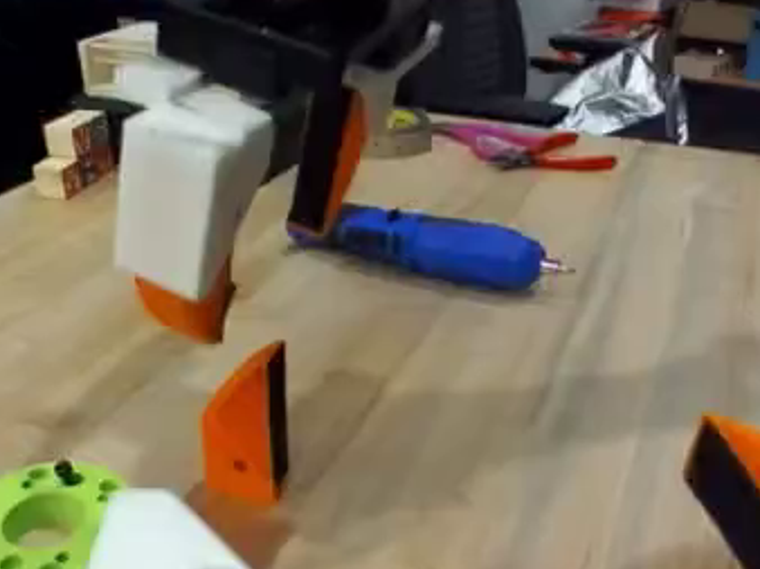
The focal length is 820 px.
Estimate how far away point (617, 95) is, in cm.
151.1
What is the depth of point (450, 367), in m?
0.523
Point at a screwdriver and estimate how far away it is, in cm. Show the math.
Pixel: (475, 255)
Edge pixels: (444, 280), (454, 220)
Size in pixels = sqrt((454 - 444)**2 + (280 - 220)**2) = 61 px
Physical size ~ 4.4 cm
Distance = focal length * physical size / size in pixels = 820 * 4.4 / 61 = 59.1 cm
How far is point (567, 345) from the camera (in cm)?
54.6
